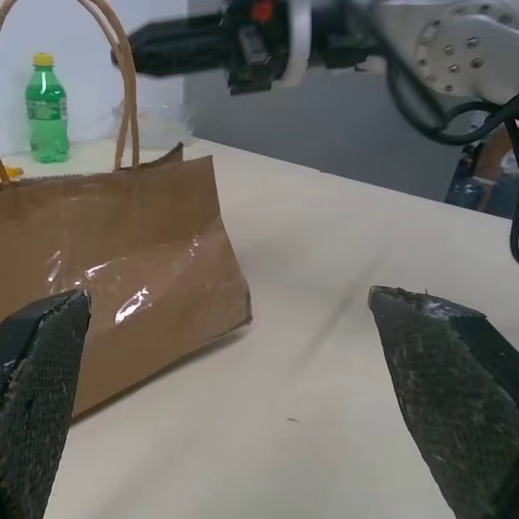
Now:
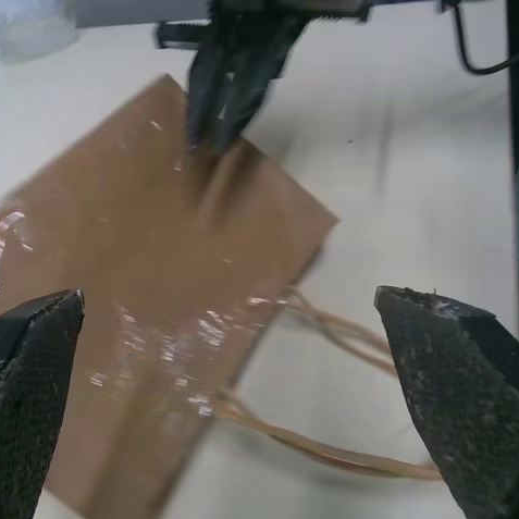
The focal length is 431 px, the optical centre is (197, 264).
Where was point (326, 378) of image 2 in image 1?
out of view
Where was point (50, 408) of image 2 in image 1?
on the gripper
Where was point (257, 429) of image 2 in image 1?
out of view
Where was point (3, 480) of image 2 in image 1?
on the gripper
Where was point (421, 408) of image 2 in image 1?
on the gripper
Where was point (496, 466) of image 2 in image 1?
on the gripper
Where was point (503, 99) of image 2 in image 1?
out of view
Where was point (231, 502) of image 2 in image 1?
out of view
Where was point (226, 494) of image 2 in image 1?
out of view
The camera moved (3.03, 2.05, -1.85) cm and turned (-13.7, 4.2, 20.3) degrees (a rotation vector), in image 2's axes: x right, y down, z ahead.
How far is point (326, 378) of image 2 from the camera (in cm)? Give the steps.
Match in image 1: out of view, so can't triangulate
Estimated depth ~ 20.4 cm
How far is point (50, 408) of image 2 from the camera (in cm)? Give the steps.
Match in image 1: it moves with the camera, so can't triangulate
Estimated depth ~ 8.0 cm
